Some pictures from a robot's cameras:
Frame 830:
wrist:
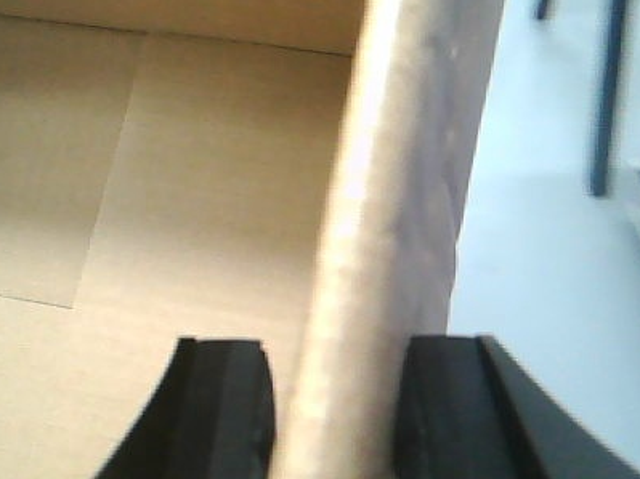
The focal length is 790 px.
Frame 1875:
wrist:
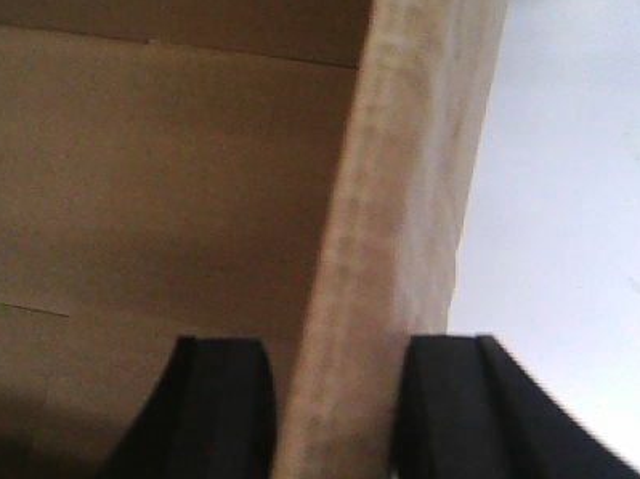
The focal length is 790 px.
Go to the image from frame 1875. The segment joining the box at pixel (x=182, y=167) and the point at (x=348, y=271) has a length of 27.7 cm.
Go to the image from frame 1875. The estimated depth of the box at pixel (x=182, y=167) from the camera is 35.4 cm.
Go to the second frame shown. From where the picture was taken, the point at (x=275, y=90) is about 36.2 cm away.
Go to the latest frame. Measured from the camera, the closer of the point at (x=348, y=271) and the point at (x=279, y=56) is the point at (x=348, y=271).
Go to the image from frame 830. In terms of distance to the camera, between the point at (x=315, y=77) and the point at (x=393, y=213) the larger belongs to the point at (x=315, y=77).
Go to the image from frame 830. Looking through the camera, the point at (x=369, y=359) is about 9.8 cm away.
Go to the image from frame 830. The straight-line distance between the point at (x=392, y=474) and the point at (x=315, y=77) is 23.9 cm.
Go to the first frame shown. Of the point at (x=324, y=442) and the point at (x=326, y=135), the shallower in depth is the point at (x=324, y=442).
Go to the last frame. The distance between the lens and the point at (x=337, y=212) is 8.9 cm.
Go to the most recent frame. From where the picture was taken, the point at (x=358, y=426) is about 8.9 cm away.
